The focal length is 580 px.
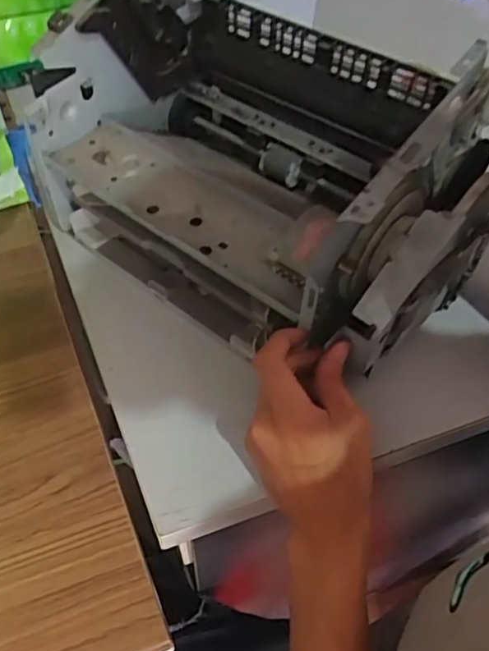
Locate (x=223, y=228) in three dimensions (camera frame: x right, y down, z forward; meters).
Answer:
(-0.018, -0.072, 0.456)

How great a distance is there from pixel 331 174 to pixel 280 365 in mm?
247

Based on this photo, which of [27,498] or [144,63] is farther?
[144,63]

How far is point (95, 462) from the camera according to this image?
1.366 feet

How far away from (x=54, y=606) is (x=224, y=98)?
473 millimetres

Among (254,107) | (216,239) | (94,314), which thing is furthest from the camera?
(254,107)

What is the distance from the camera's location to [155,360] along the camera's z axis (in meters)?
0.481

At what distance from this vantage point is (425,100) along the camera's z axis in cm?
48.0

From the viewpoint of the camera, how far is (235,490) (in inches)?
15.92

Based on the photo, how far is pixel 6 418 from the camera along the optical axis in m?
0.440

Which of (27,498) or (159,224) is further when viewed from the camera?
(159,224)

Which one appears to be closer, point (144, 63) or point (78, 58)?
point (78, 58)

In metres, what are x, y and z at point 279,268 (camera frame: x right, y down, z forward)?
(0.022, -0.035, 0.391)

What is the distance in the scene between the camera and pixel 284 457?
1.157 ft

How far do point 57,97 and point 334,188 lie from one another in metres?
0.249

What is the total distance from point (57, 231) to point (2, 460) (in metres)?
0.246

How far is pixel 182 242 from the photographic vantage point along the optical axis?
0.437m

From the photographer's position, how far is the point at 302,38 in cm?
52.2

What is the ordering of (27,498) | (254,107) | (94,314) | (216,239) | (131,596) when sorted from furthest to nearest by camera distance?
(254,107) > (94,314) > (216,239) > (27,498) > (131,596)

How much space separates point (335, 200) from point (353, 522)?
1.019ft

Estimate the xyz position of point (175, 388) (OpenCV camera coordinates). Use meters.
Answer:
(-0.057, 0.053, 0.463)

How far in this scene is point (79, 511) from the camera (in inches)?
15.43

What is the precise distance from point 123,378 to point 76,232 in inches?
6.54
